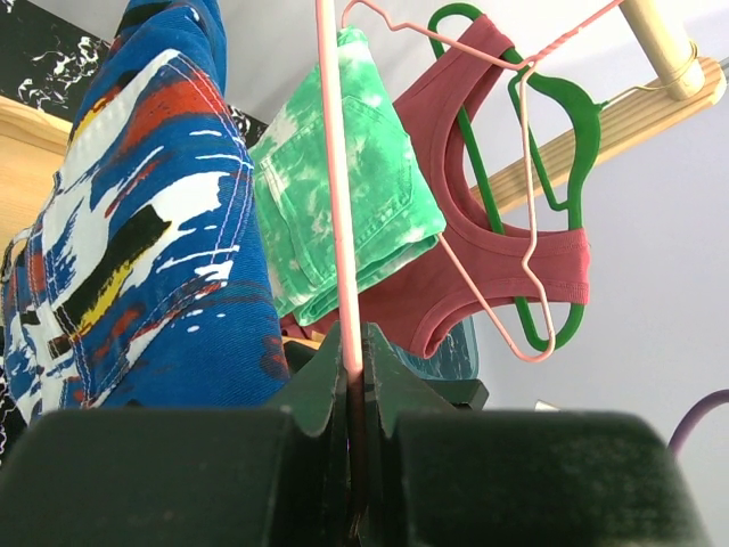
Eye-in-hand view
- As seen in the photo, which lies farther from the camera: the point at (512, 245) or the point at (115, 500)?
- the point at (512, 245)
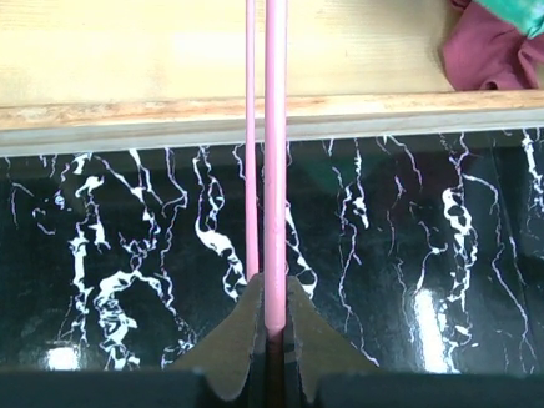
- As seen in the photo, which lies farther from the camera: the point at (235, 21) or the point at (14, 255)?
- the point at (235, 21)
